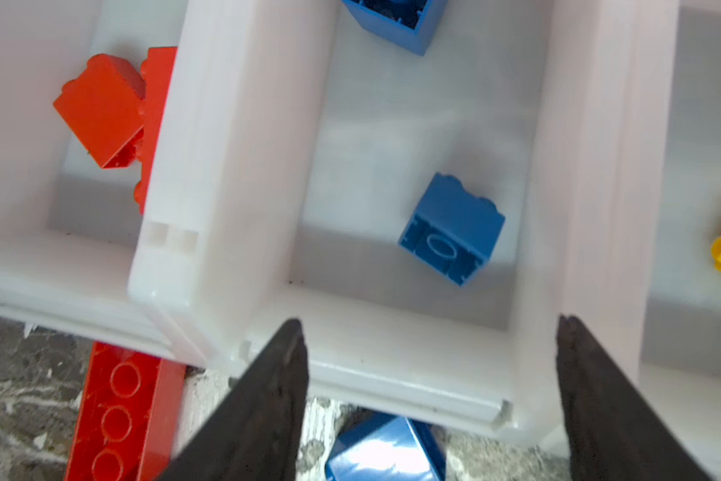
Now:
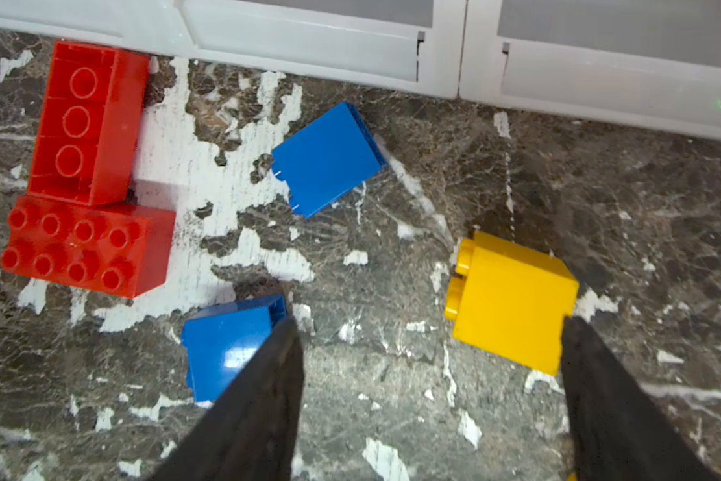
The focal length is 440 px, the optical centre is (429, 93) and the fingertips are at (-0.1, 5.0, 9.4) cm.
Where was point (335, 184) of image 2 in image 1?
out of view
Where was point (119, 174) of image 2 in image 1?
[160, 453]
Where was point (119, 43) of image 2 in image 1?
[168, 356]
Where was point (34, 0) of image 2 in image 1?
[78, 307]
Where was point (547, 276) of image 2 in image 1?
out of view
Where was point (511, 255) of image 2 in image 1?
out of view
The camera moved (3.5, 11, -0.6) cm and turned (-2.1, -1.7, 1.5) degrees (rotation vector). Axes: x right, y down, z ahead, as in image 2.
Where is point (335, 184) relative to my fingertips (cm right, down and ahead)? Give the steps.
Same point in image 1: out of view, so can't triangulate
Estimated depth ≈ 18.4 cm
Right of the camera ≈ -3.9 cm
Down from the camera ≈ 3.6 cm
Offset = (right, down, depth) - fingertips = (-3.9, 3.6, 18.4) - (-0.1, 5.0, 9.4) = (-3.8, -1.4, 9.0) cm
Would the fingertips close on that exact spot? no
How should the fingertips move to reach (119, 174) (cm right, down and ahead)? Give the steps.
Same point in image 1: (160, 453)
Lens distortion: small
Without the rotation = (160, 453) rotated by (2.1, 1.7, -1.5) degrees = (194, 428)
Shift in y = 428 - 174 = 254 px
Pixels from centre = 428 - 93 = 335 px
Depth = (focal length * move down - pixels from centre * move ahead) / shift = (440 * 11 - 335 * (-0.6)) / 254 = (4840 - (-201)) / 254 = 5041 / 254 = 19.8 cm
Right of the camera ≈ -14.0 cm
Down from the camera ≈ 3.4 cm
Offset = (right, down, depth) - fingertips = (-14.0, 3.4, 19.8) - (-0.1, 5.0, 9.4) = (-13.9, -1.6, 10.4) cm
Would the fingertips close on that exact spot? no
